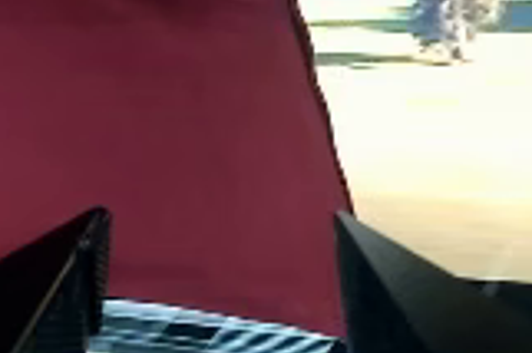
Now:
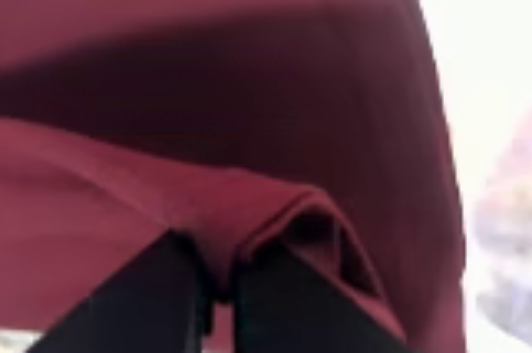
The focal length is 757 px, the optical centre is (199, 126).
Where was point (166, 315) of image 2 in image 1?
on the gripper
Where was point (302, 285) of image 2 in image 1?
on the gripper
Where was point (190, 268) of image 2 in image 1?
on the gripper
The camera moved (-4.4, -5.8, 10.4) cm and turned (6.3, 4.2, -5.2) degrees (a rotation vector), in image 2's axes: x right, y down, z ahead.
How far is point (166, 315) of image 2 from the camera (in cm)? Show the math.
Match in image 1: it moves with the camera, so can't triangulate
Depth ~ 11.2 cm
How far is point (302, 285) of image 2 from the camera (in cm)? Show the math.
Match in image 1: it moves with the camera, so can't triangulate
Depth ~ 12.3 cm
